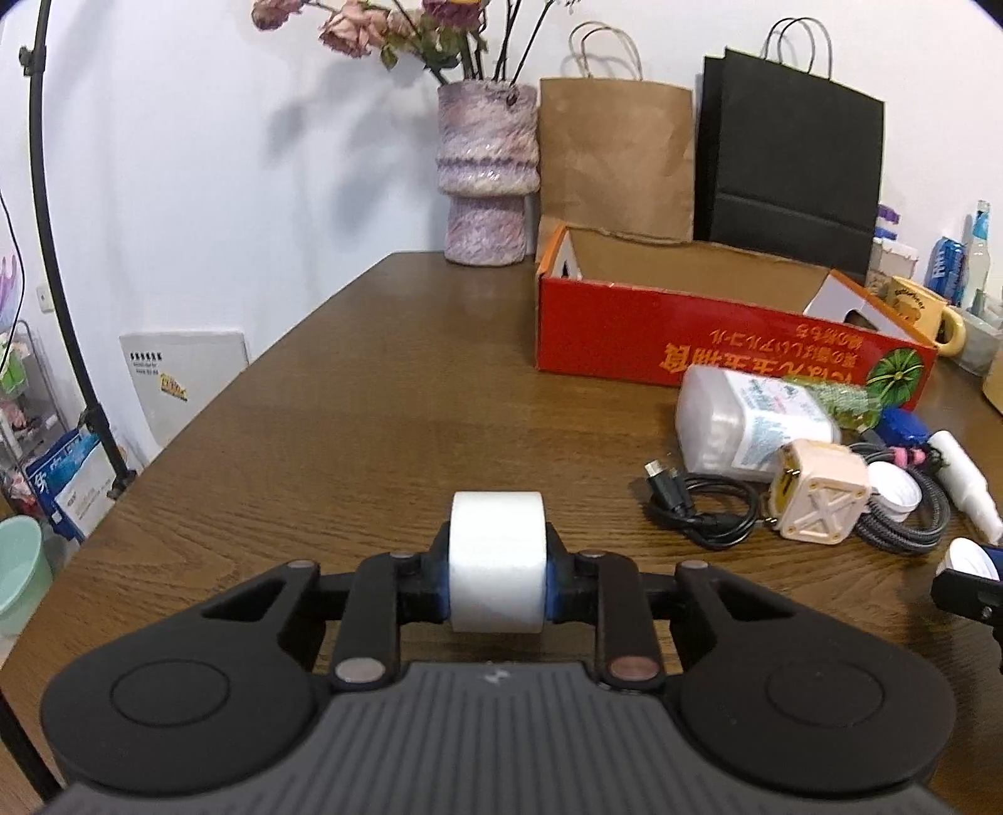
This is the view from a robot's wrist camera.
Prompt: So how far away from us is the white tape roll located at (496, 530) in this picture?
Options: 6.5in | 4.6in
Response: 4.6in

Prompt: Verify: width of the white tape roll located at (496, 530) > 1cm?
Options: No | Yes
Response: Yes

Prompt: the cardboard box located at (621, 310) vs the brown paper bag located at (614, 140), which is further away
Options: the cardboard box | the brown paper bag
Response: the brown paper bag

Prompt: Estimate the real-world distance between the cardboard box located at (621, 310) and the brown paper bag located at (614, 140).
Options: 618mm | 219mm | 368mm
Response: 368mm

